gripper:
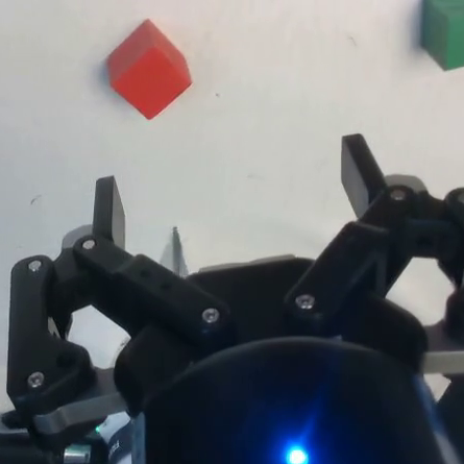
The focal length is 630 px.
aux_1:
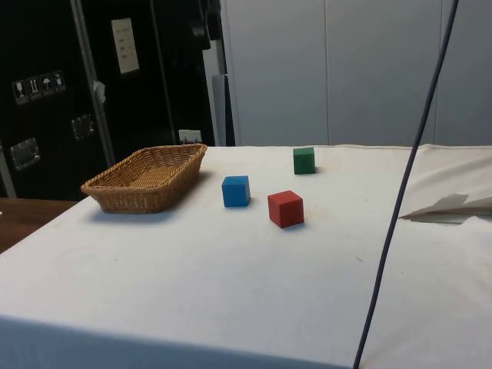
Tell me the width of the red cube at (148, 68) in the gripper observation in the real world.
7 cm.
